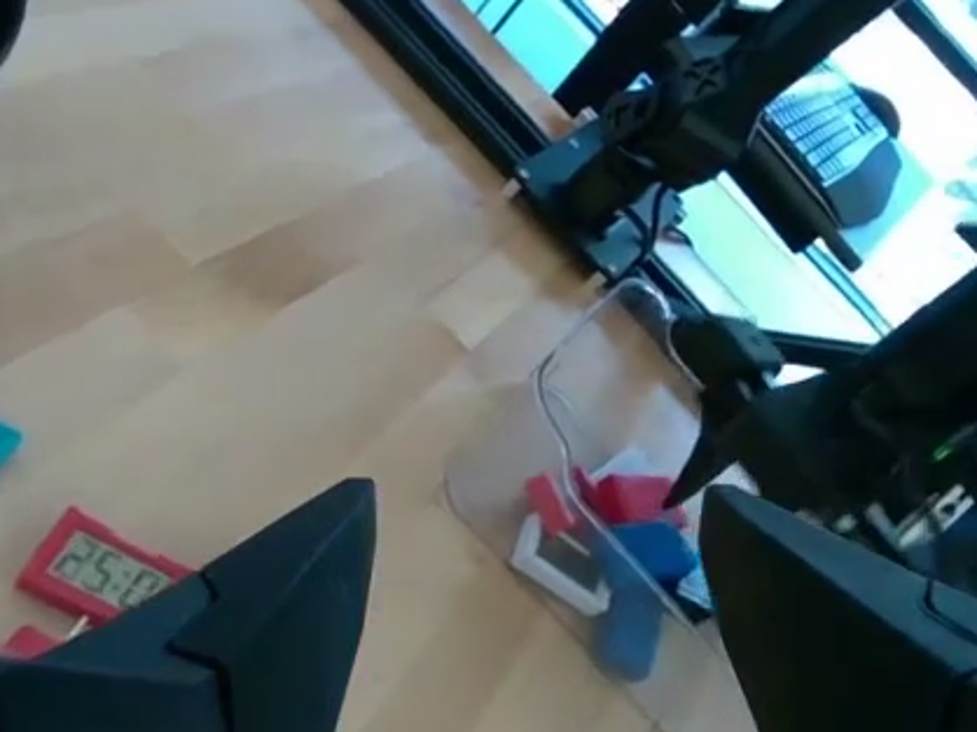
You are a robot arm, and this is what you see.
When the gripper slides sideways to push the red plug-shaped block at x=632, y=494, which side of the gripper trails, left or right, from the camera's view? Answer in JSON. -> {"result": "left"}
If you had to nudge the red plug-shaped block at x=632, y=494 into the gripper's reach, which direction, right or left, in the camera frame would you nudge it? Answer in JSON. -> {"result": "left"}
